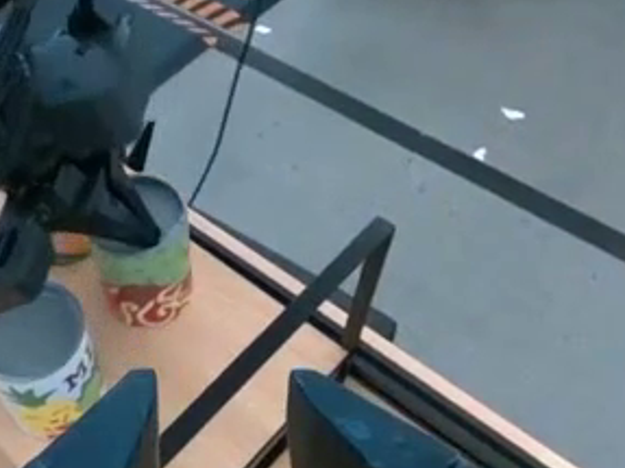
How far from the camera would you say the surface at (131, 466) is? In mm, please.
70 millimeters
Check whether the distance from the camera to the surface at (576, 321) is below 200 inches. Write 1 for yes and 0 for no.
1
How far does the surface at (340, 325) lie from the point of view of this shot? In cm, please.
51.3 centimeters
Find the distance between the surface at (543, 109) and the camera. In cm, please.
200.0 centimeters
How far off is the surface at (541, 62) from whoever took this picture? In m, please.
2.117 meters
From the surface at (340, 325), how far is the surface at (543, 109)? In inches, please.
64.2 inches
